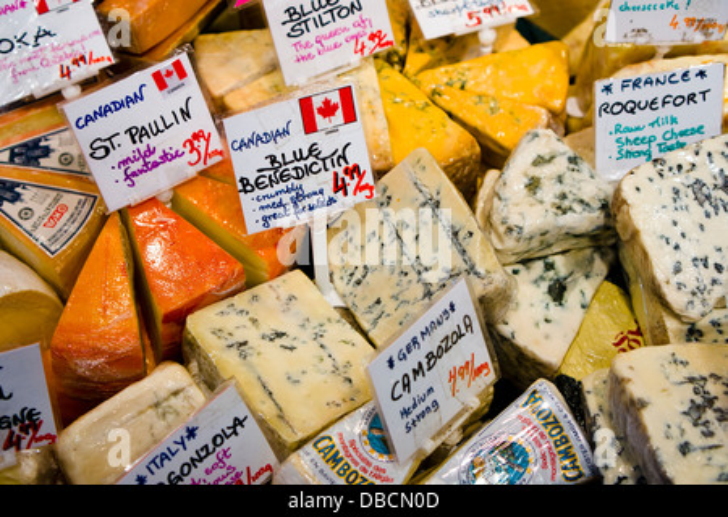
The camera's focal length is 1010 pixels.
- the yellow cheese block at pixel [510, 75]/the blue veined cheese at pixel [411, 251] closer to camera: The blue veined cheese
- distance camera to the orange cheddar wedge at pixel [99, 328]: 55.3 cm
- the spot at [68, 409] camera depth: 57.3 cm
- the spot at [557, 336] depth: 56.9 cm
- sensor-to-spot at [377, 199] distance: 59.4 cm
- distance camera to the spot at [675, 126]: 59.9 cm
